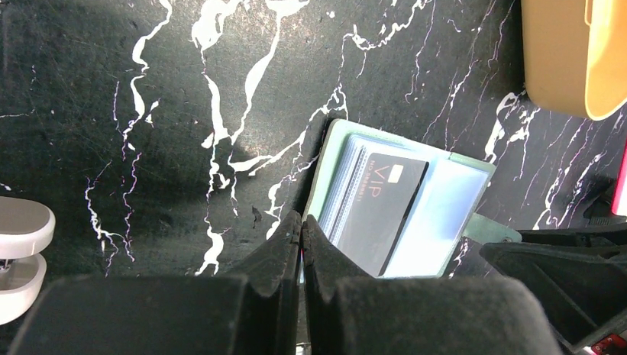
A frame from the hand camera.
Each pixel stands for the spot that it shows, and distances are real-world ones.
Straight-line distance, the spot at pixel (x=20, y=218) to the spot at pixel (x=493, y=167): twenty-nine centimetres.
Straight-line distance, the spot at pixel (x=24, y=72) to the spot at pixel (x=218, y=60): seven centimetres.
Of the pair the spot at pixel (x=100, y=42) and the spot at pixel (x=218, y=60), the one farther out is the spot at pixel (x=218, y=60).
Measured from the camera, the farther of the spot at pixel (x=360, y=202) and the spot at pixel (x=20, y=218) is the spot at pixel (x=360, y=202).
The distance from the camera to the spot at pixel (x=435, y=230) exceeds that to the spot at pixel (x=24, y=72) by fourteen centimetres.
